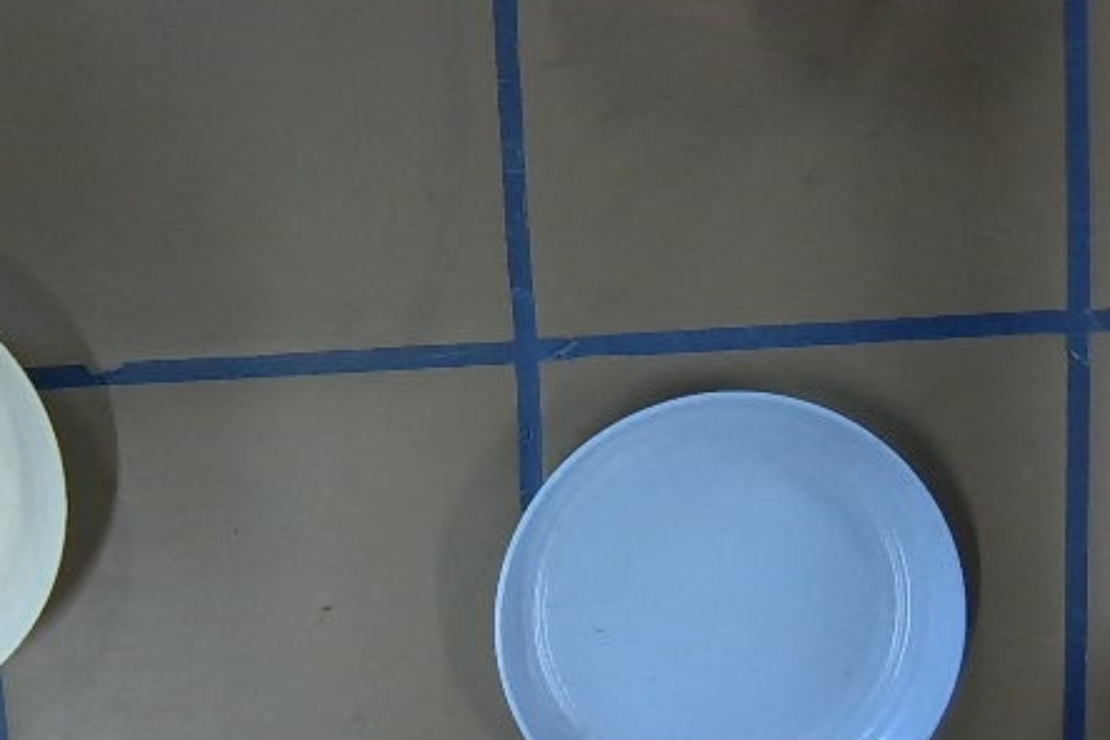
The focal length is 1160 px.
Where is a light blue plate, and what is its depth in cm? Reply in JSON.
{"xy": [733, 583], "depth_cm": 50.5}
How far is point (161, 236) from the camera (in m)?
0.492
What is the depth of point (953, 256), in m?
0.492
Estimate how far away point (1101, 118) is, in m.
0.484
